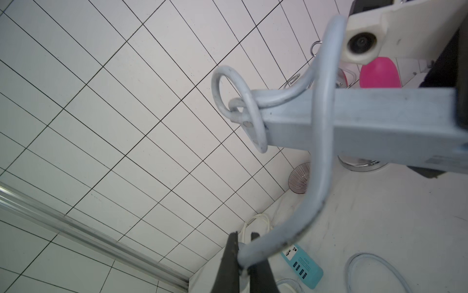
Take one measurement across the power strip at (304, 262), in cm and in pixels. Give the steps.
True size ≈ 4.9 cm
Opposite edges: (295, 272), (310, 257)
Size in pixels = √((310 - 295)² + (272 - 257)²) = 21 px
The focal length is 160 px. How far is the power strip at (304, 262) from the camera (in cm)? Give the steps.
Distance from the camera = focal length · true size / size in pixels = 160 · 4.9 / 21 = 37.3 cm
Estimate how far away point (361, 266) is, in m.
0.336
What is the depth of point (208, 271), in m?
0.571
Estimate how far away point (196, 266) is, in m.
0.644
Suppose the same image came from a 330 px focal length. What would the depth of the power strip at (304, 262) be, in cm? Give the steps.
Distance from the camera = focal length · true size / size in pixels = 330 · 4.9 / 21 = 77.0 cm
